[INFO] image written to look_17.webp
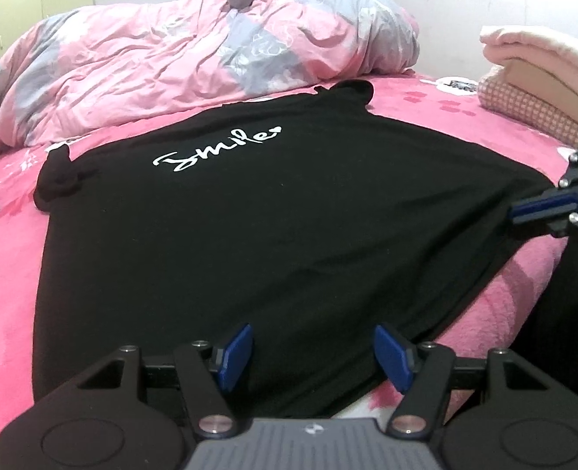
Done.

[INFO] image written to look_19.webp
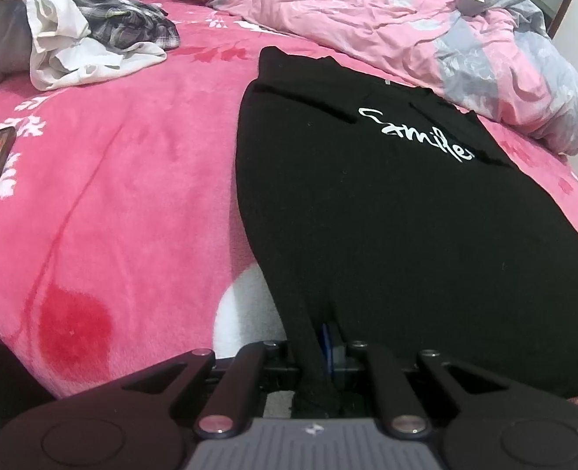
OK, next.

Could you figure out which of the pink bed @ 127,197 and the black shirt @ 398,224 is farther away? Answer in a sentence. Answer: I think the black shirt.
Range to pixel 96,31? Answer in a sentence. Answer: The depth is 32.1cm.
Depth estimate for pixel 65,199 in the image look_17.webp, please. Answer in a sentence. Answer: It's about 32.6cm away.
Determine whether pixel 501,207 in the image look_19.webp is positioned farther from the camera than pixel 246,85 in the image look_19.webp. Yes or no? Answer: no
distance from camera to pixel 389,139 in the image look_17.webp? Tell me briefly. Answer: About 35.8cm from the camera.
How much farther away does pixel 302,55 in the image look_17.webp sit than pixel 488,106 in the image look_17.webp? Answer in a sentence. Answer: Pixel 302,55 in the image look_17.webp is 10.1cm farther back.
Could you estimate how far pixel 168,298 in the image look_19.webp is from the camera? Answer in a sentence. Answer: The camera is 15.2cm from pixel 168,298 in the image look_19.webp.
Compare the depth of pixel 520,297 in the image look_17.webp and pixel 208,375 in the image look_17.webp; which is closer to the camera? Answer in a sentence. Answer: It's pixel 208,375 in the image look_17.webp.
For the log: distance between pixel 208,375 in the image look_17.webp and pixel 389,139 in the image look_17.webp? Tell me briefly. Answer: About 34.5cm apart.
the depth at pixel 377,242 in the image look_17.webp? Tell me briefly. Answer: About 20.3cm.
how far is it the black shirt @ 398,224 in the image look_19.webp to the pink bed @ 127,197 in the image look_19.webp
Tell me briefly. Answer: 18.8cm
